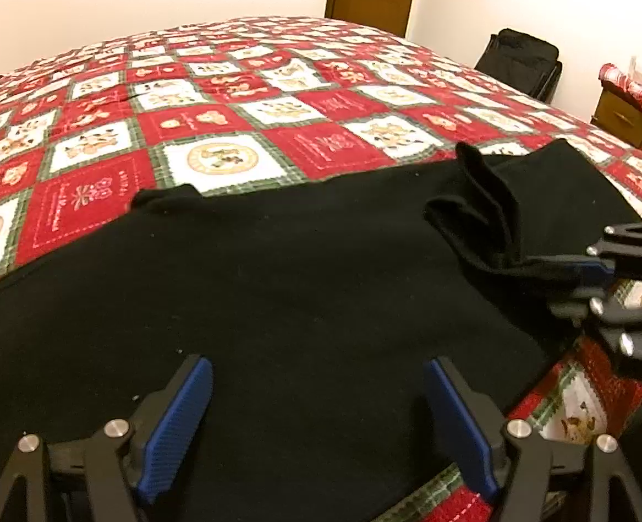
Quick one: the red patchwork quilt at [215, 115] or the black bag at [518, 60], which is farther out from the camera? the black bag
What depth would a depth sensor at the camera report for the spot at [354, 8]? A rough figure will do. approx. 2.1 meters
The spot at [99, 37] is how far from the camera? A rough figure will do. approx. 1.4 meters
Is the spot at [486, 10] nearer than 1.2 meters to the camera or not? no
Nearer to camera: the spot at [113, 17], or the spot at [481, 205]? the spot at [481, 205]
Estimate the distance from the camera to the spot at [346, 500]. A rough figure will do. approx. 0.1 meters
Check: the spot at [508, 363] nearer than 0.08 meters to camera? no
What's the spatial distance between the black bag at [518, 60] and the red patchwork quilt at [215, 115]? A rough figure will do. approx. 2.4 meters
